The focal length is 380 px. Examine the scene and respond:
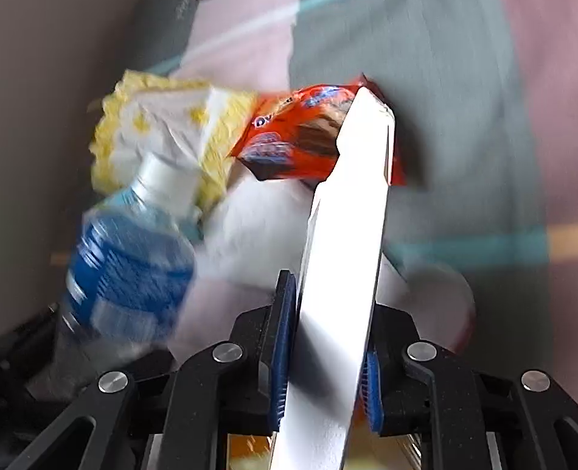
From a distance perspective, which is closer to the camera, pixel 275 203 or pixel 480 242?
pixel 480 242

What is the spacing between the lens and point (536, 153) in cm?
15.7

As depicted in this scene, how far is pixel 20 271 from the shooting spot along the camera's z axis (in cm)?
42.3

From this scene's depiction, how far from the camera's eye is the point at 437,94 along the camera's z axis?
0.192 m

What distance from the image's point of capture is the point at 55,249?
1.340ft

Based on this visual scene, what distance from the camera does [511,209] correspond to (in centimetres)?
16.1

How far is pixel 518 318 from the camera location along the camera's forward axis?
0.498ft

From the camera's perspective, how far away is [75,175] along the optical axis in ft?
1.342

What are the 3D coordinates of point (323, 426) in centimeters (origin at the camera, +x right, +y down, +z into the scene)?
(0.8, 4.9, 8.6)

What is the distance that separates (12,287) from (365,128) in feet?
1.713

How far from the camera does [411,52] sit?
20.4 centimetres

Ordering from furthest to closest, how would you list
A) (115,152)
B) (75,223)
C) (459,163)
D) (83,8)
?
(83,8) > (75,223) > (115,152) > (459,163)

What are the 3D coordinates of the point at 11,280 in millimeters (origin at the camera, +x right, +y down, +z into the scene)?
(-382, 76, 409)

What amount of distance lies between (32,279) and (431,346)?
0.528 meters

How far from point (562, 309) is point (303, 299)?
13.2 centimetres

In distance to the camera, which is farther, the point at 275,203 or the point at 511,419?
the point at 275,203

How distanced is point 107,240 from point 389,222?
142 mm

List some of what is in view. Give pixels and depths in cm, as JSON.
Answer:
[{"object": "flat white carton", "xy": [341, 314], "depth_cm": 9.0}, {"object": "orange snack packet", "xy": [298, 143], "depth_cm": 19.4}]
